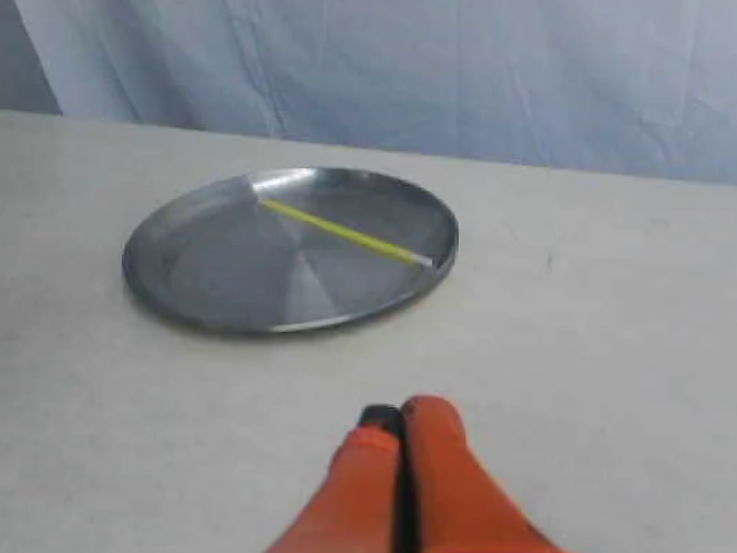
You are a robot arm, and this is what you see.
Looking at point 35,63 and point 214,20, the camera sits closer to point 214,20.
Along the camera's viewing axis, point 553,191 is twenty-six inches out.
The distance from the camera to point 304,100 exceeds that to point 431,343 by eighteen inches.
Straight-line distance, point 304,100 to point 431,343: twenty-one inches.
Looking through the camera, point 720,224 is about twenty-three inches away.
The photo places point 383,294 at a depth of twenty inches.
